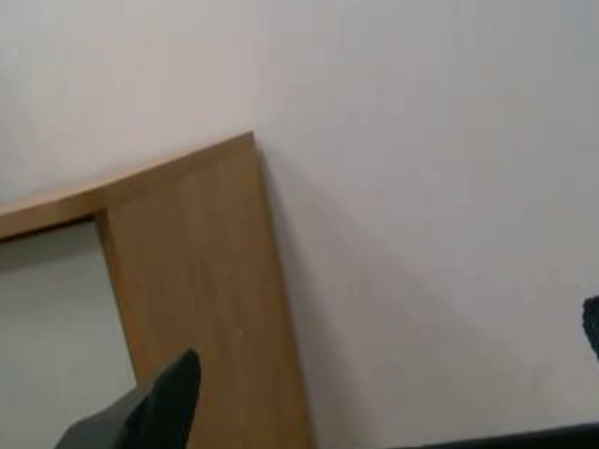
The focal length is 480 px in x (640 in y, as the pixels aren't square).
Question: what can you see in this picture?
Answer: a tilted view of a plain pale wall with part of a brown wooden piece of furniture or frame on the left, and some dark parts at the edges.

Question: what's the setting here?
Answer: indoors, by a plain pale wall

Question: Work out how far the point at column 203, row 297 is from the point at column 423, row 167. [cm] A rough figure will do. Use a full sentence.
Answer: The point at column 203, row 297 and the point at column 423, row 167 sit about 31 cm from each other.

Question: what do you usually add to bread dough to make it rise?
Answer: yeast

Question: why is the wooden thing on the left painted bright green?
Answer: it isn't green, it's brown.

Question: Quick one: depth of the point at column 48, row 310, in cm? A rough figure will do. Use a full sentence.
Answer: The point at column 48, row 310 is at a depth of 38 cm.

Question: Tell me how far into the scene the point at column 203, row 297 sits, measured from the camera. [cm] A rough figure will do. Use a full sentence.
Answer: The point at column 203, row 297 has a depth from the camera of 48 cm.

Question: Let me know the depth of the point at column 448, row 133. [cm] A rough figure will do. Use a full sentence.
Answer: The point at column 448, row 133 appears at a camera distance of 59 cm.

